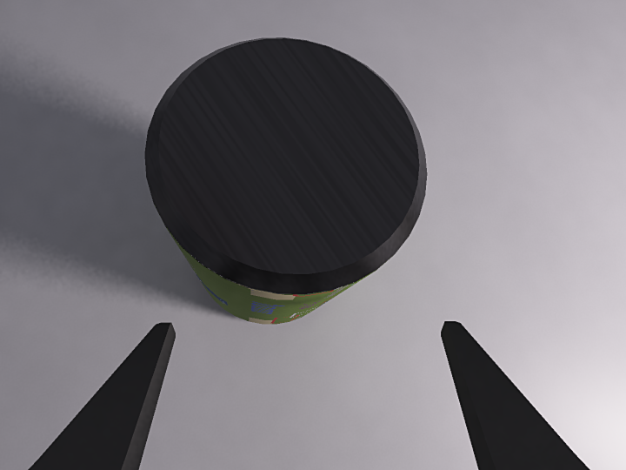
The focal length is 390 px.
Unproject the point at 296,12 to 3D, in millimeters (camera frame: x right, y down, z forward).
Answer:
(-11, -142, 250)

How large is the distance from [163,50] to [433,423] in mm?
249

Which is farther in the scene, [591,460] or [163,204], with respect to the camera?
[591,460]

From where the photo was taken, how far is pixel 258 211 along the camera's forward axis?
93 millimetres

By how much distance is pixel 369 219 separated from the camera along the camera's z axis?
0.318 ft

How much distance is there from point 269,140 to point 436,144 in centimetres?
16.8

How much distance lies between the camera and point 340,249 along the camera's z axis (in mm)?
93

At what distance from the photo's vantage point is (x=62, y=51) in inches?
8.53

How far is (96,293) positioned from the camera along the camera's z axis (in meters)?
0.184

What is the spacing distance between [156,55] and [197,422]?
0.197 meters

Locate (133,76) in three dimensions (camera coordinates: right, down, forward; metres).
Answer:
(-0.100, -0.089, 0.219)

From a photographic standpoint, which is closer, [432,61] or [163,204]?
[163,204]

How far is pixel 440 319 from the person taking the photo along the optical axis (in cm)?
20.8

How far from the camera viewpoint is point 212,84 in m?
0.101

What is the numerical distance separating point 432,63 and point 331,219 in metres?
0.208

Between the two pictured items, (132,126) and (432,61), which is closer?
(132,126)

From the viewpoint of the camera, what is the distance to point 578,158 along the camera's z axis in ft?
0.831
